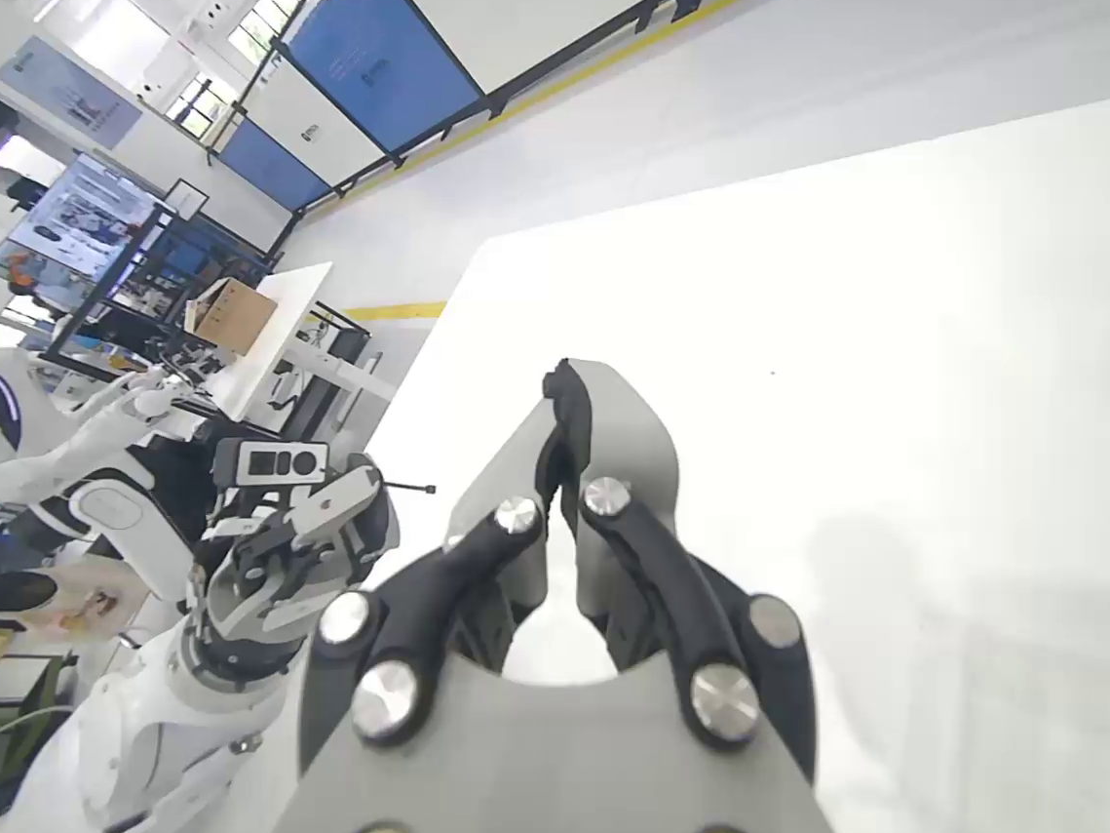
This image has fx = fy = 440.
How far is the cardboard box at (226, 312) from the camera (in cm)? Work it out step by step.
Actual span ≈ 21.7 cm
Endpoints: (210, 341), (243, 284)
Span in pixels = √((243 − 210)² + (341 − 284)²) = 66 px
Depth = focal length × actual span / span in pixels = 440 × 21.7 / 66 = 144.7 cm
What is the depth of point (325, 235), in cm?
396.5
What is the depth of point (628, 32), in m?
2.270
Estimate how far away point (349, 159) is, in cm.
367.5
